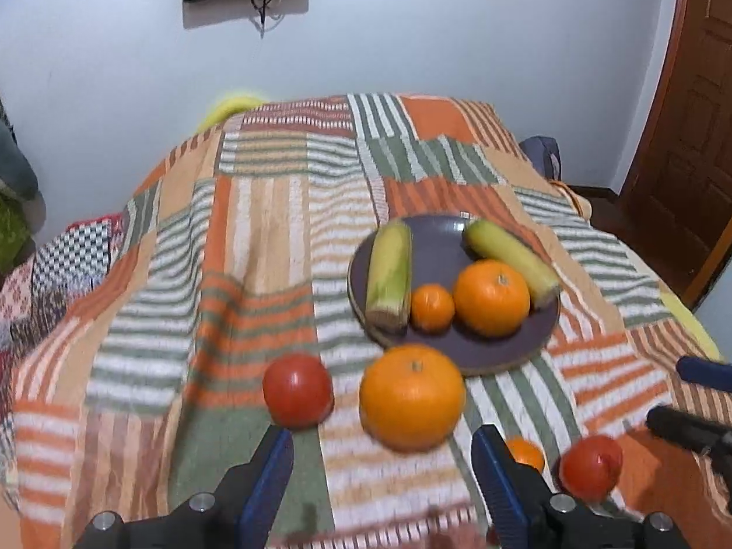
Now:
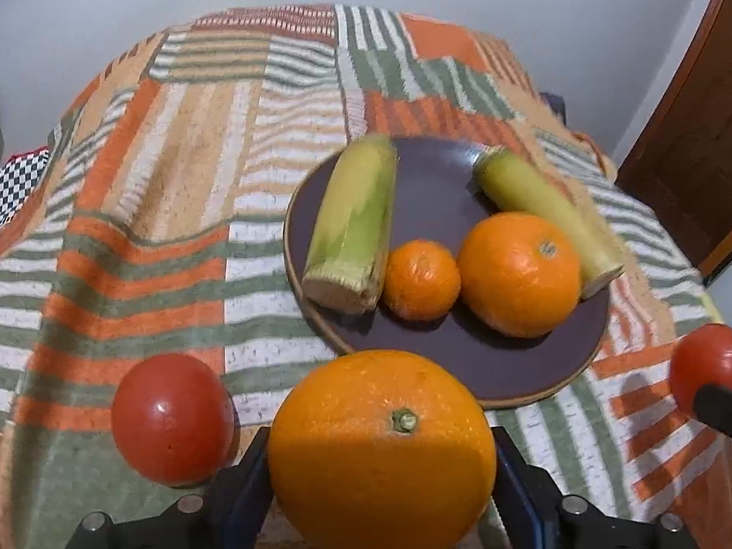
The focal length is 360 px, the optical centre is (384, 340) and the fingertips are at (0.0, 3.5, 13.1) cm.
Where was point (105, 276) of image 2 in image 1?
[232, 315]
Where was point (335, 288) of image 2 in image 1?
[384, 314]
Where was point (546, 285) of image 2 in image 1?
[504, 304]
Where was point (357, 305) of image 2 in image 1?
[396, 324]
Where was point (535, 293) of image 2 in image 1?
[498, 310]
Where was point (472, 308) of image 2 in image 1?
[463, 321]
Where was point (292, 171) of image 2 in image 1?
[344, 246]
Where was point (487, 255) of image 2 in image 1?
[469, 290]
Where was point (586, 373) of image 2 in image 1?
[542, 353]
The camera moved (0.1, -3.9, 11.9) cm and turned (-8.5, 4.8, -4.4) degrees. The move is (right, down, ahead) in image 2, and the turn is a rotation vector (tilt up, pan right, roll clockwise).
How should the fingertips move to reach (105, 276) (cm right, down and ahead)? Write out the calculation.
Same point in image 1: (232, 315)
Lens distortion: too large to triangulate
Estimated depth ≈ 14.6 cm
Right of the camera ≈ -14.7 cm
Down from the camera ≈ -3.4 cm
Offset = (right, down, depth) - fingertips = (-14.7, -3.4, 14.6) - (0.0, 3.5, 13.1) = (-14.7, -6.9, 1.5) cm
Is that point where the fingertips would close? no
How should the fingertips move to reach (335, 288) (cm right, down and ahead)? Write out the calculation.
Same point in image 1: (384, 314)
Lens distortion: small
With the camera's turn undone = (384, 314) rotated by (8.5, -4.8, 4.4) degrees = (358, 258)
Parallax in y = 258 - 288 = -30 px
Pixels from centre = 258 - 340 = -82 px
Depth = (focal length × move down - pixels from centre × move ahead) / parallax = (360 × (-3.9) - (-82) × 11.9) / (-30) = (-1404 - (-975.8)) / (-30) = -428.2 / (-30) = 14.3 cm
Right of the camera = (x - centre x) × depth / focal length = (335 - 384) × 14.3 / 360 = -1.9 cm
Down from the camera = (y - centre y) × depth / focal length = (288 - 340) × 14.3 / 360 = -2.1 cm
Offset = (right, down, depth) - fingertips = (-1.9, -2.1, 14.3) - (0.0, 3.5, 13.1) = (-1.9, -5.6, 1.2) cm
Is that point where the fingertips would close? no
